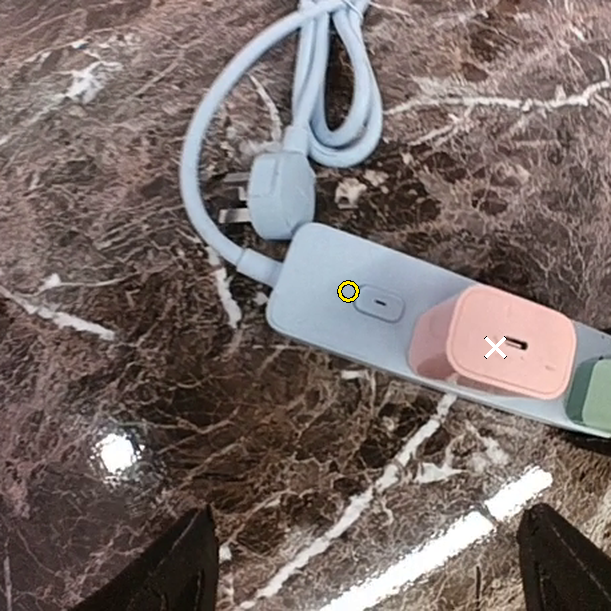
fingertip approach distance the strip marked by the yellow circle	0.085 meters.
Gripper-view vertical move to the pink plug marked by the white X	Up.
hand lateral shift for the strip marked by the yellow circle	Left: 0.008 meters.
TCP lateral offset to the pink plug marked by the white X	Right: 0.034 meters.
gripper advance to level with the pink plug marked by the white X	0.045 meters.
